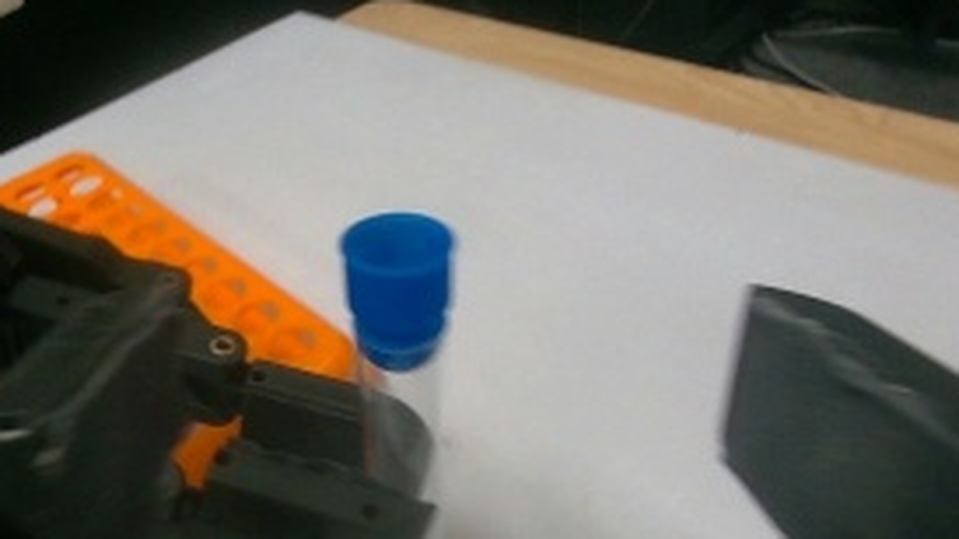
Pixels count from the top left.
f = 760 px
(1) For a two-finger grasp, how wide is the blue cap at (397, 246), in m?
Solution: 0.014
(2) Tell me the actual length of the blue cap at (397, 246). Measure in m.
Solution: 0.023
(3) depth from camera for the blue cap at (397, 246)
Measure in m.
Solution: 0.110
